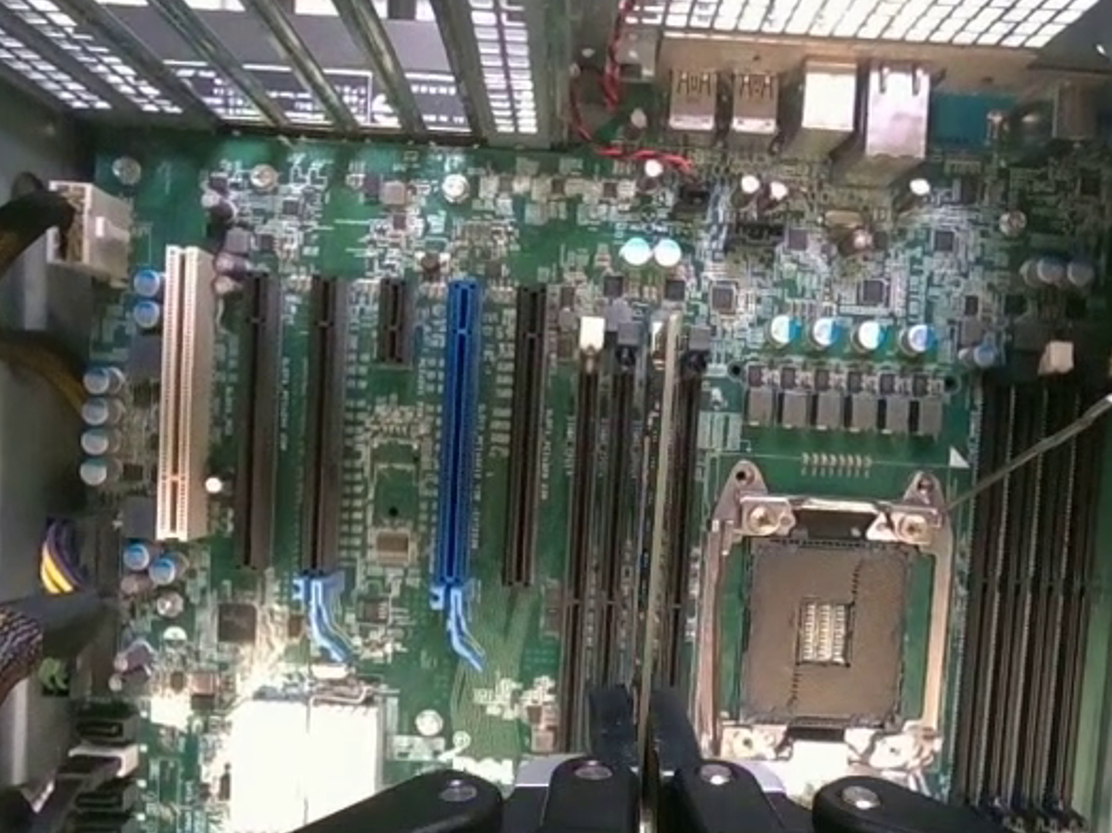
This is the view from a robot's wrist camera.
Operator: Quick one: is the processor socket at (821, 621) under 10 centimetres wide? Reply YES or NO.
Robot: YES
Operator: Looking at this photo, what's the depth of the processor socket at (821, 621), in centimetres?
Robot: Maybe 25.8 centimetres.
